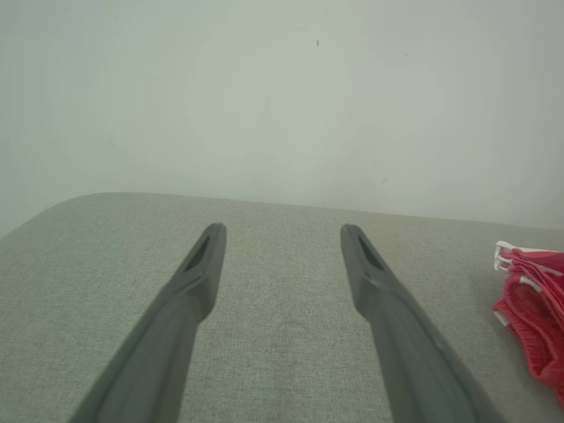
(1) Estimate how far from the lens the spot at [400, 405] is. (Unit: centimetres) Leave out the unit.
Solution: 6.4
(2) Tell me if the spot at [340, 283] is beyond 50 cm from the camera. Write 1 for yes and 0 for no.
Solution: 0
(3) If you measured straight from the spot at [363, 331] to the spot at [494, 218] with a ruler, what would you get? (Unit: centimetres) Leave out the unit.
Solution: 58.4
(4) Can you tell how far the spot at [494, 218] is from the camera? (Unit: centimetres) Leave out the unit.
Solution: 64.6
